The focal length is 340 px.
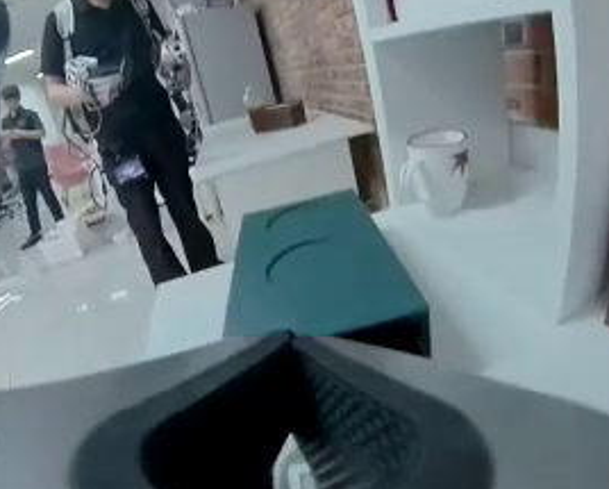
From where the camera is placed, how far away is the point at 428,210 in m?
0.456

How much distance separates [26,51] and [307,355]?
506.7cm

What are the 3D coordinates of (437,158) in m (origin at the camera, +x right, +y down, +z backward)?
(0.162, -0.100, -0.391)

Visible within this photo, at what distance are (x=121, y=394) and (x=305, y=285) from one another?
226mm

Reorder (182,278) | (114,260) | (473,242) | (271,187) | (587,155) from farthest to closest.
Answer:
(114,260), (271,187), (182,278), (473,242), (587,155)

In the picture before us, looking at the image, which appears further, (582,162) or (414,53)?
(414,53)

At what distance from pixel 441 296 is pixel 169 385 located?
1.009 ft

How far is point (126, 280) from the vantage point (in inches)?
85.57

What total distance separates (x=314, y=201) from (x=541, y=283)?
273mm

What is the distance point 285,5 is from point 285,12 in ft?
0.160

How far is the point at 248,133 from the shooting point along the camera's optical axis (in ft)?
4.853

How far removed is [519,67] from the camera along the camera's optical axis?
1.615ft

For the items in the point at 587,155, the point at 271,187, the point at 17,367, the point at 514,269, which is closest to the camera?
the point at 587,155

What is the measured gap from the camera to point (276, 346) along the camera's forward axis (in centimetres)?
10.9

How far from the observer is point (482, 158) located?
0.491m

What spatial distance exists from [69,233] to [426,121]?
292.0 centimetres

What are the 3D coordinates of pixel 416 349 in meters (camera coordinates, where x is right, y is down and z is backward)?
(0.080, 0.077, -0.244)

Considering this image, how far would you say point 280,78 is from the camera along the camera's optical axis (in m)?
2.190

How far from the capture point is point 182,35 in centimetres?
194.4

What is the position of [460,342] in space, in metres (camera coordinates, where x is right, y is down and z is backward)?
(0.132, 0.087, -0.285)

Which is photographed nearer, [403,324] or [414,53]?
[403,324]

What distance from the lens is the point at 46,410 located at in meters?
0.057

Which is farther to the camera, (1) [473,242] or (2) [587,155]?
(1) [473,242]
